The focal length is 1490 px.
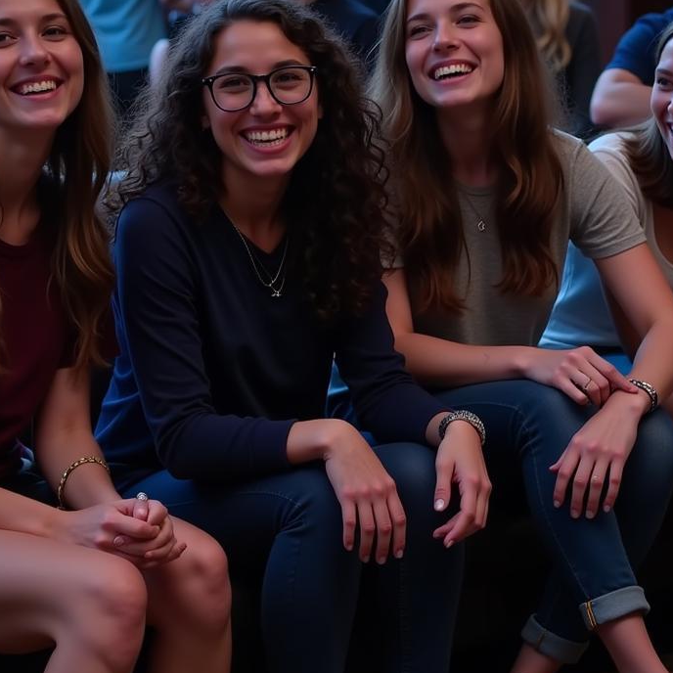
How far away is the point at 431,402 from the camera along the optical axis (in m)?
2.24

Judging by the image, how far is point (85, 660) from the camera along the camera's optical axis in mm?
1756

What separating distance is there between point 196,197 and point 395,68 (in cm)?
51

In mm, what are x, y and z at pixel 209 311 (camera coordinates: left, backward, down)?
(182, -2131, -36)

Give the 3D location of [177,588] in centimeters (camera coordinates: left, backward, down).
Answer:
(20, -187, 32)

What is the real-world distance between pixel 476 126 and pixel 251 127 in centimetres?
49

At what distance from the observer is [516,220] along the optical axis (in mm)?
2438

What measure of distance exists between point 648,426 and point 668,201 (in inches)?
22.4

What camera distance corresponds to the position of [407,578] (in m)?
2.07

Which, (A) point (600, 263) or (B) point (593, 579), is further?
(A) point (600, 263)

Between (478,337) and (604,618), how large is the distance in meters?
0.56

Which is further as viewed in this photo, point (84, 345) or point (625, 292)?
point (625, 292)

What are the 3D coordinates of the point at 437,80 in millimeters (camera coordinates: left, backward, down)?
(-165, -2406, -416)

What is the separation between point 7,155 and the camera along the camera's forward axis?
2.03 meters

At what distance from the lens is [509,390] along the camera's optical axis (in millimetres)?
2299

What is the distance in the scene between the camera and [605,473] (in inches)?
84.8

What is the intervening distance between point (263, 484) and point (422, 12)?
0.86 metres

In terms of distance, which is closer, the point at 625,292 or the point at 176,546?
the point at 176,546

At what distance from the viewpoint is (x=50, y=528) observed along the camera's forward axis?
1.90 metres

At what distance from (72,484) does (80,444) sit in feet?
0.24

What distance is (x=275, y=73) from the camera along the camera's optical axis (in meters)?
2.14
